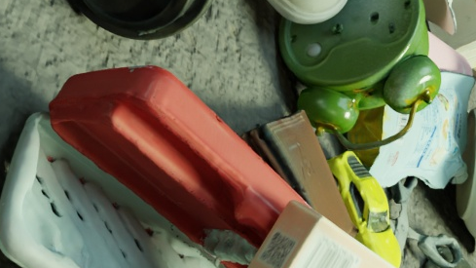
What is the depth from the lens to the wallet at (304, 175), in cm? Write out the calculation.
Opposite edges: (255, 127), (355, 235)
Actual size across the view ≈ 9.9 cm
Apparent size = √((355 − 255)² + (235 − 127)²) = 147 px
Focal length ≈ 890 px
Distance from the camera = focal length × actual size ÷ apparent size = 890 × 9.9 ÷ 147 = 59.9 cm
